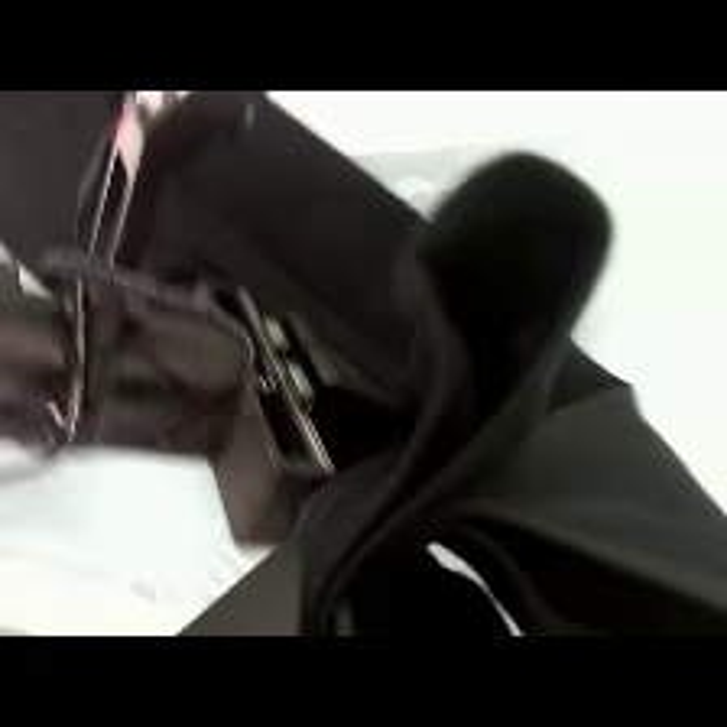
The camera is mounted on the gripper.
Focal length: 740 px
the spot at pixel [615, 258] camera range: 336 millimetres.
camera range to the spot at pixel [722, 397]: 316 millimetres.
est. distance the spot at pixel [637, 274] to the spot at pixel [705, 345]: 42 millimetres.
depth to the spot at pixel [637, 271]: 332 millimetres.
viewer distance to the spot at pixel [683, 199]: 323 millimetres.
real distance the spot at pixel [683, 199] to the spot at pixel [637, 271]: 34 millimetres.
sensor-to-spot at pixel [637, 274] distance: 332 millimetres.
